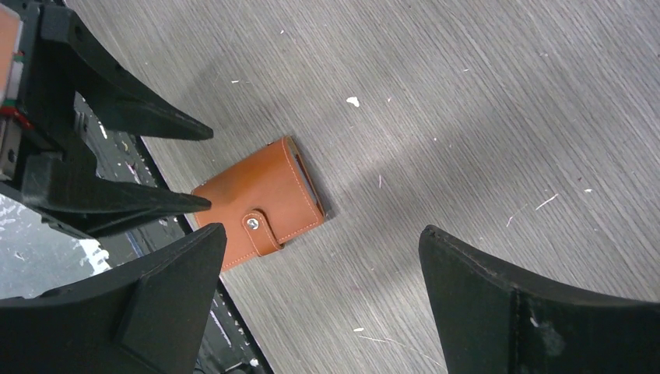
Quick one: depth of the spot at (362, 233)? Tell me briefly.
Answer:
I'd estimate 0.267 m.
What's nearer the camera in this picture, the spot at (581, 115) or the spot at (341, 358)? Tell me briefly.
Answer:
The nearer one is the spot at (581, 115).
i need the depth for the spot at (196, 40)
Tell me briefly.
Answer:
Estimated at 0.295 m.
Please identify which of the spot at (602, 252) and the spot at (84, 270) is nearest the camera. Tell me briefly.
Answer:
The spot at (602, 252) is closest.
Depth to the spot at (180, 54), please. Tell me briefly.
Answer:
Estimated at 0.302 m.
